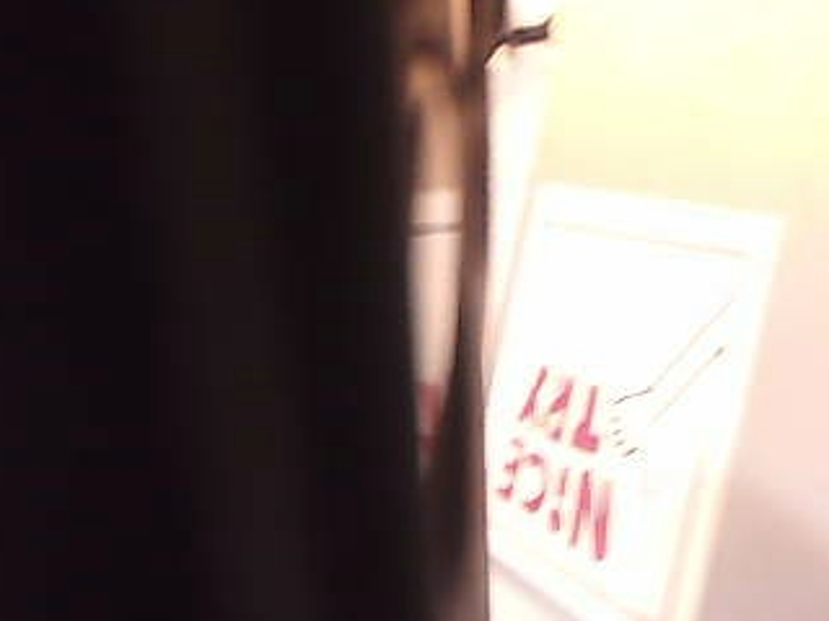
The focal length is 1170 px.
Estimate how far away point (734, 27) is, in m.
0.246
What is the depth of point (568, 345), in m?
0.275
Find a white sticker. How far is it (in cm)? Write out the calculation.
Pixel: (635, 311)
Endpoints: (570, 610), (659, 200)
Apparent size = √((659 - 570)² + (610 - 200)²) = 420 px
Real size ≈ 9.1 cm
Depth = focal length · real size / apparent size = 1170 · 9.1 / 420 = 25.4 cm
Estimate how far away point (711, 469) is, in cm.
22.6
